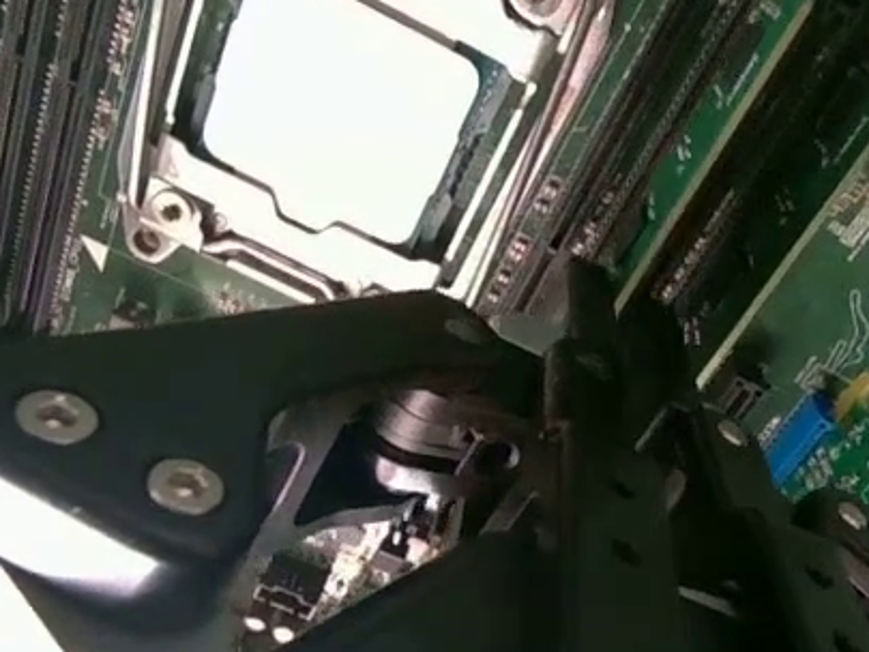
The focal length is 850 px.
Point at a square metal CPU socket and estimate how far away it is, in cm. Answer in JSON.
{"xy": [387, 50], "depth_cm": 14.8}
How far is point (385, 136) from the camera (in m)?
0.16
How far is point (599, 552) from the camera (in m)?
0.08
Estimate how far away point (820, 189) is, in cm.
13.4
